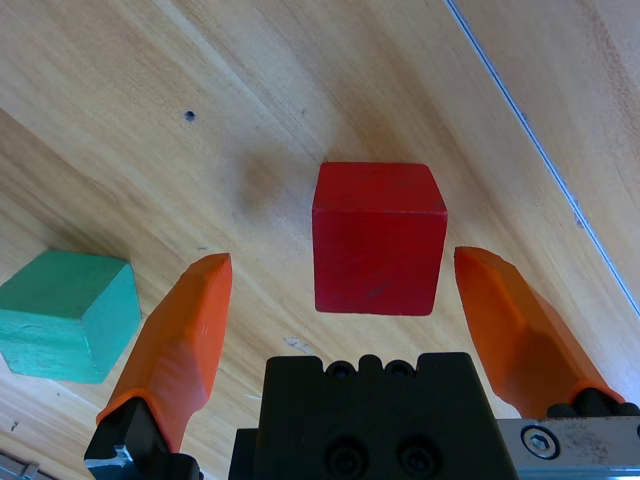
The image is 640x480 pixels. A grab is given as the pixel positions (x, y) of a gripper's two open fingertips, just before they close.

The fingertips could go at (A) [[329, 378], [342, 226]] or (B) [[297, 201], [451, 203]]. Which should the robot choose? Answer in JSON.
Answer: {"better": "B", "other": "finger_hits_object"}

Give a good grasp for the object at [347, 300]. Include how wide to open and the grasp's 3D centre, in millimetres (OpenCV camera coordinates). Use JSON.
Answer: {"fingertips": [[291, 216], [455, 222]], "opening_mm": 62, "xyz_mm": [20, -9, 149]}

